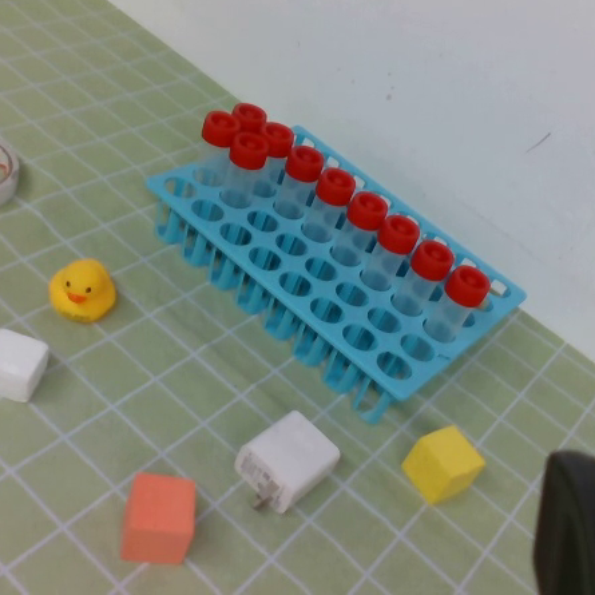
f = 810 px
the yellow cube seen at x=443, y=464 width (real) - 0.05 metres
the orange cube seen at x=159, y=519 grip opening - 0.04 metres
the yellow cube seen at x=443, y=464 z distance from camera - 0.54 metres
